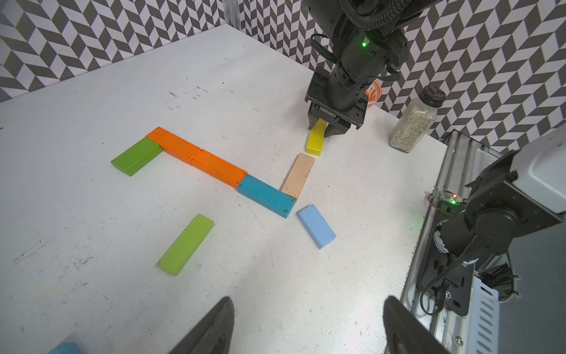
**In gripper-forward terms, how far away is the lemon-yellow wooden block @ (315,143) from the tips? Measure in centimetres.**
It's 31.6 centimetres.

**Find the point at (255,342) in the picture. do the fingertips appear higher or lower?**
In the picture, the fingertips appear higher than the point at (255,342).

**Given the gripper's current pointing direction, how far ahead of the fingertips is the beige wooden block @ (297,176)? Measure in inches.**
I'd say 9.8 inches.

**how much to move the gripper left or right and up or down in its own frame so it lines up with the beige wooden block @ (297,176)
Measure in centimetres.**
Go 0.4 centimetres to the left and 4.8 centimetres down.

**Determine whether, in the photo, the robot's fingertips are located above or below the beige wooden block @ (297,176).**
The robot's fingertips appear below the beige wooden block @ (297,176) in the photo.

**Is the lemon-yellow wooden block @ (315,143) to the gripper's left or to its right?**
Should be right.

